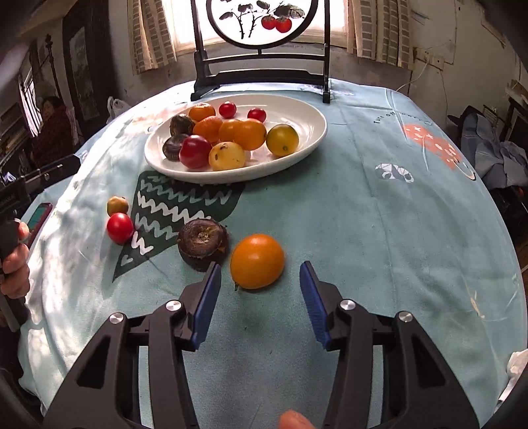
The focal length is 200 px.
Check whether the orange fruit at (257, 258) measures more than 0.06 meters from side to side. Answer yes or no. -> no
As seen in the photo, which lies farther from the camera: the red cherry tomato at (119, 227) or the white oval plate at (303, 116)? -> the white oval plate
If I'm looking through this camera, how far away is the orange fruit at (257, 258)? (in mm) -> 126 millimeters
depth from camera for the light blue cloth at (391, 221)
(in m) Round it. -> 0.16 meters
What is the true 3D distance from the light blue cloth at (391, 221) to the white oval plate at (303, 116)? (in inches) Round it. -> 8 inches
